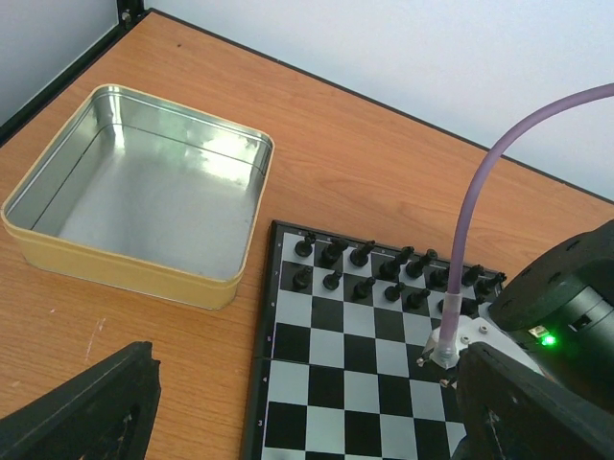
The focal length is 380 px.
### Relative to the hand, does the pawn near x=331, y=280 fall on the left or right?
right

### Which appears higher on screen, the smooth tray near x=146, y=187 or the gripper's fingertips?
the smooth tray near x=146, y=187

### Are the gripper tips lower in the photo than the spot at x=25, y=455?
no

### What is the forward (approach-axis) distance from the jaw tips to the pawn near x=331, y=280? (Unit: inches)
around 9.2 in

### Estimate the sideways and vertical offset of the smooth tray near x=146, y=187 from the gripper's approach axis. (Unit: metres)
left 0.166 m, then down 0.048 m

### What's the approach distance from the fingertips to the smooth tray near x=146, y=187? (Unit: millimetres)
around 292 mm

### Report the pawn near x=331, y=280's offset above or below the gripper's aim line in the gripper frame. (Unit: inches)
down 4.8 in

